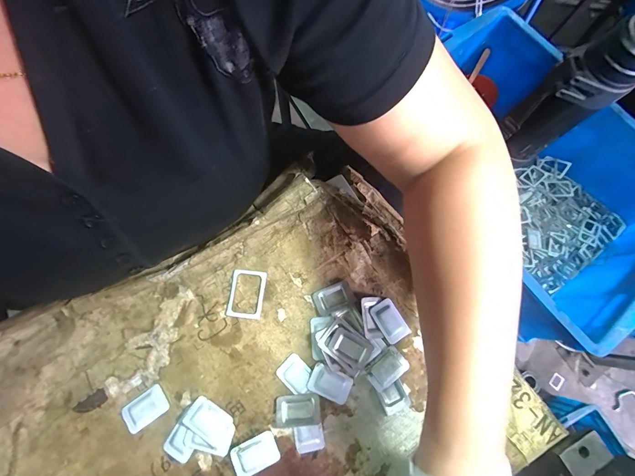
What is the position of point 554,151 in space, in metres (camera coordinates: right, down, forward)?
(0.481, -0.175, 0.633)

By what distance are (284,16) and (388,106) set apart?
7.7 cm

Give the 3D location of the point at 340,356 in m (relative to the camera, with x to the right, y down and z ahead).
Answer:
(0.022, 0.114, 0.300)

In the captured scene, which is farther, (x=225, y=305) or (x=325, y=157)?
(x=325, y=157)

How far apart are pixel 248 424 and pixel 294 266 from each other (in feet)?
0.51

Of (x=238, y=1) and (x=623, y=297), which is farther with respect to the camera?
(x=623, y=297)

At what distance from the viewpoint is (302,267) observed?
332 millimetres

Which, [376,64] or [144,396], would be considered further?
[144,396]

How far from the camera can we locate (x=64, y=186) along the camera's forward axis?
0.653 ft

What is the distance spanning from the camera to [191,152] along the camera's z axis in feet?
0.71

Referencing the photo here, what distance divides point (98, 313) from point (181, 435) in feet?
0.47

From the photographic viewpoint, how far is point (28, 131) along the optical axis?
17.1 centimetres

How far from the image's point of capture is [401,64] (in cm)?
18.1

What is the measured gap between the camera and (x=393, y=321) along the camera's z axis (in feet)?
1.03

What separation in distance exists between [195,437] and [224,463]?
3.5 centimetres

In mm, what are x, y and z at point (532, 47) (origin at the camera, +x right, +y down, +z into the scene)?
(370, -327, 536)

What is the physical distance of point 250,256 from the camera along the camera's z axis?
1.108 feet

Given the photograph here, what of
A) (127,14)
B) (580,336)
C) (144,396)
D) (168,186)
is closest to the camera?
(127,14)

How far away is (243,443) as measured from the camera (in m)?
0.28

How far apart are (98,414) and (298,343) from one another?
0.647 ft

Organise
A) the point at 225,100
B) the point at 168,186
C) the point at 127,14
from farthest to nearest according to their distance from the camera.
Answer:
the point at 168,186 > the point at 225,100 > the point at 127,14

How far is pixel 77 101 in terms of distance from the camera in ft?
0.55

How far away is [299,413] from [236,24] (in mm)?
302
